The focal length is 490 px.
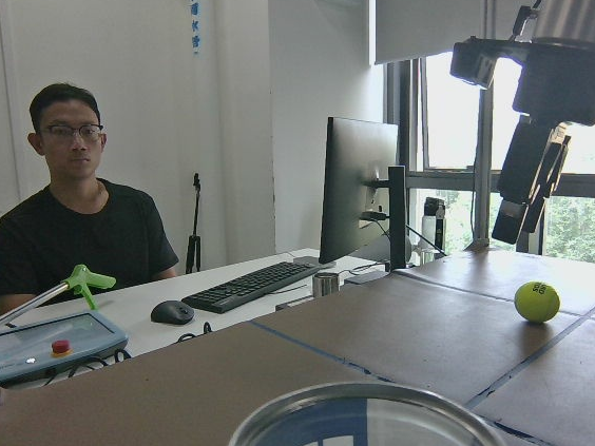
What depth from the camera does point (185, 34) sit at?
265.3cm

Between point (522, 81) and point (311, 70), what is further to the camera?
point (311, 70)

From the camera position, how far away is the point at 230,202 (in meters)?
2.717

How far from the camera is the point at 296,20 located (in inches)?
97.23

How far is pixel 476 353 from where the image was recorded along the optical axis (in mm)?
677

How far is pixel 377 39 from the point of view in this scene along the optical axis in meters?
2.823

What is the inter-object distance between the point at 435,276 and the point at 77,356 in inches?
28.60

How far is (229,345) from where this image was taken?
28.77 inches

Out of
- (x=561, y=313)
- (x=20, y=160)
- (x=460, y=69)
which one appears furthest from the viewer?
(x=20, y=160)

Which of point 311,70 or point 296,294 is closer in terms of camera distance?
point 296,294

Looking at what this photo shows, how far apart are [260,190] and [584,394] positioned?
209.9 centimetres

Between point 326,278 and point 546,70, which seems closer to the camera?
point 546,70

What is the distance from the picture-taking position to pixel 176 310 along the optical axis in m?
1.126

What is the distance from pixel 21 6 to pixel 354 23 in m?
1.661

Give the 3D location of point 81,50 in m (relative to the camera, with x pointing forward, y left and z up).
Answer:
(2.434, 1.054, 0.846)

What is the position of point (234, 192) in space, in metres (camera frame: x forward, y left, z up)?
(2.685, 0.342, 0.167)

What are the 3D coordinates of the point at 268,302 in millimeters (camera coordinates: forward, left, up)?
(1243, 74, -201)

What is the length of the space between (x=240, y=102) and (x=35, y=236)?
4.767 ft

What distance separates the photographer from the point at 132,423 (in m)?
0.529

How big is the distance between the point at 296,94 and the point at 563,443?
7.399 ft

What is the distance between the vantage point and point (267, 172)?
8.197 ft

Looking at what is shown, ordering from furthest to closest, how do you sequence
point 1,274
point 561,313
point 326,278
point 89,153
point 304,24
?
point 304,24, point 89,153, point 1,274, point 326,278, point 561,313

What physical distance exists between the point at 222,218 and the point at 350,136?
1.750 meters
